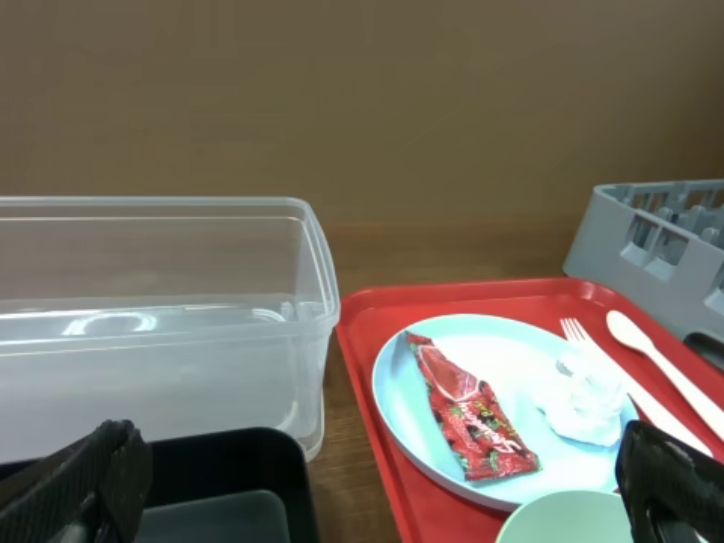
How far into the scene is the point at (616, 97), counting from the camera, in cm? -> 66.1 centimetres
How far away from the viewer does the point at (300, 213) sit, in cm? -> 39.9 centimetres
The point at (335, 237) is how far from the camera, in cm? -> 60.0 centimetres
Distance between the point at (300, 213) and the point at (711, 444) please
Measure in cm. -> 34.8 centimetres
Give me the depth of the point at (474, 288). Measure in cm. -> 48.4 centimetres
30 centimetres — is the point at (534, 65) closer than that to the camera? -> no
